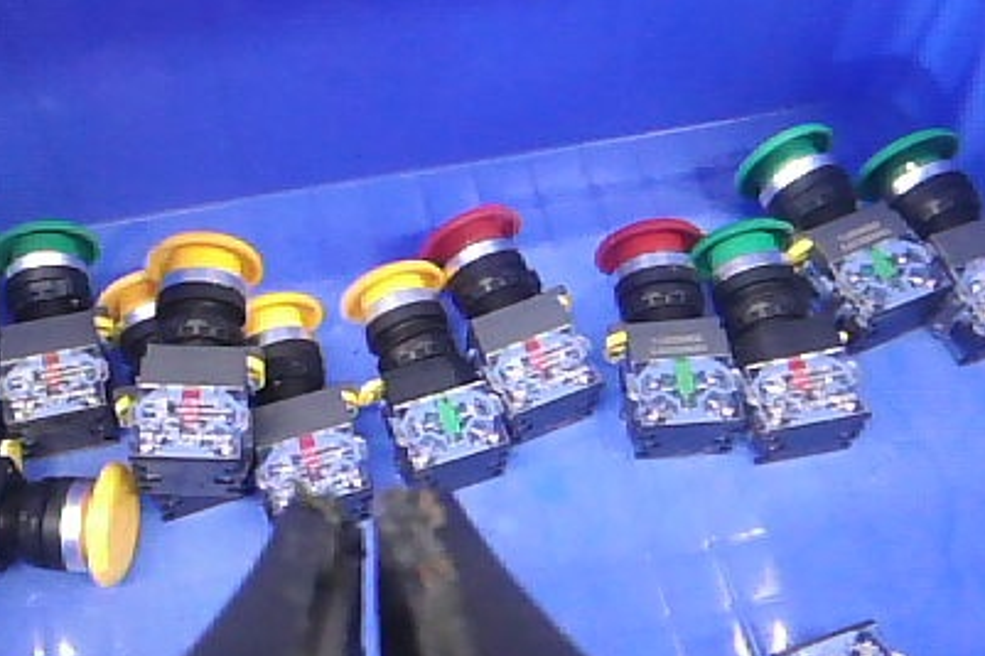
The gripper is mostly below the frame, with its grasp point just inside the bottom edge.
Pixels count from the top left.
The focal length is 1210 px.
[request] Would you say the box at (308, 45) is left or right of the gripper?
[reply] left
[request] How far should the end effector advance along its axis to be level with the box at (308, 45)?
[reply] 30.9cm
